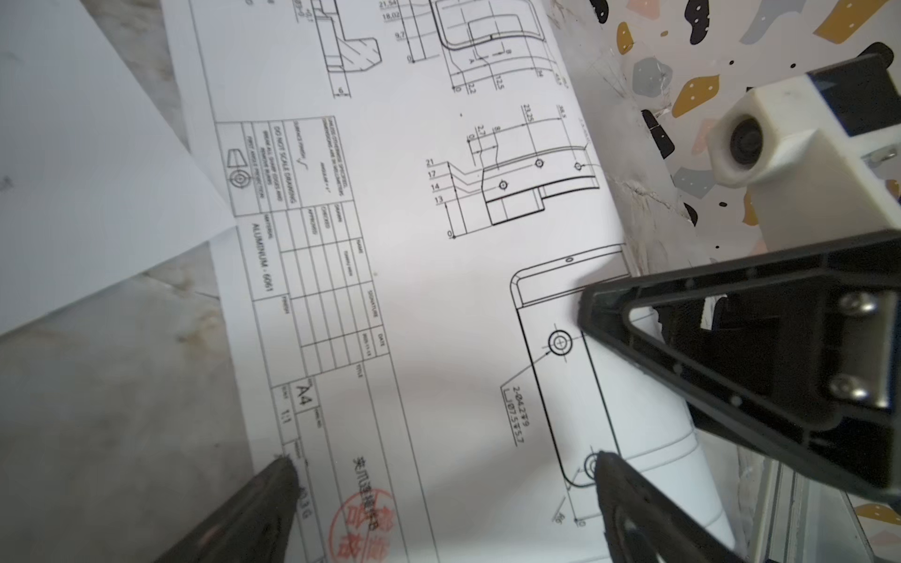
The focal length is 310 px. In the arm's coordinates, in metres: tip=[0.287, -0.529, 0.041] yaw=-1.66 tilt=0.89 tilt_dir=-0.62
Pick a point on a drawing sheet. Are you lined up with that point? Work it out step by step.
Drawing sheet: at (392, 143)
Spot straight below the gripper: (410, 464)
Gap right in the picture ≈ -0.014 m
Gap up in the picture ≈ 0.115 m
Picture right, in the arm's axes = (cos(yaw), sin(yaw)) = (cos(-1.66), sin(-1.66)) = (-0.089, -0.996)
Picture up, in the arm's axes = (-sin(yaw), cos(yaw)) = (0.996, -0.089)
Move = gap right × picture right + gap up × picture up = -0.014 × (-0.089, -0.996) + 0.115 × (0.996, -0.089) = (0.116, 0.004) m
Goal = tip + move = (0.287, -0.529) + (0.116, 0.004) = (0.403, -0.525) m
Length of the move = √(0.116² + 0.004²) = 0.116 m
Lined up (within 0.02 m)? 0.116 ≥ 0.02, so no
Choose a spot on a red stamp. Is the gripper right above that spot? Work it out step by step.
Red stamp: at (364, 521)
Spot straight below the gripper: (410, 464)
Gap right in the picture ≈ -0.014 m
Gap up in the picture ≈ -0.014 m
Picture right, in the arm's axes = (cos(yaw), sin(yaw)) = (cos(-1.66), sin(-1.66)) = (-0.089, -0.996)
Picture up, in the arm's axes = (-sin(yaw), cos(yaw)) = (0.996, -0.089)
Move = gap right × picture right + gap up × picture up = -0.014 × (-0.089, -0.996) + (-0.014) × (0.996, -0.089) = (-0.013, 0.015) m
Goal = tip + move = (0.287, -0.529) + (-0.013, 0.015) = (0.274, -0.514) m
Length of the move = √((-0.013)² + 0.015²) = 0.01985 m
Lined up (within 0.02 m)? 0.01985 < 0.02, so yes
